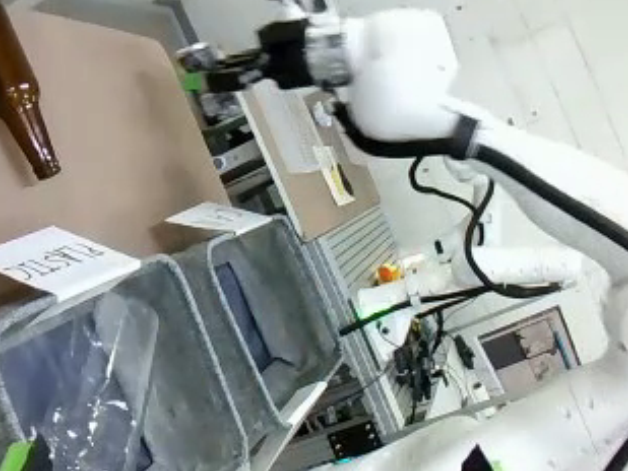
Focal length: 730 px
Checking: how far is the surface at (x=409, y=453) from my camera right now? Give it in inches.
28 in
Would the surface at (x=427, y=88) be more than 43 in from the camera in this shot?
no
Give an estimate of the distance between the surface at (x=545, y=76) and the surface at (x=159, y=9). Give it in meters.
2.15 m
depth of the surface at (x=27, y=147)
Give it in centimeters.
61 cm
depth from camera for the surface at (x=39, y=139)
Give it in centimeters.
62 cm
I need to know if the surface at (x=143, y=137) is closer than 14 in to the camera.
no
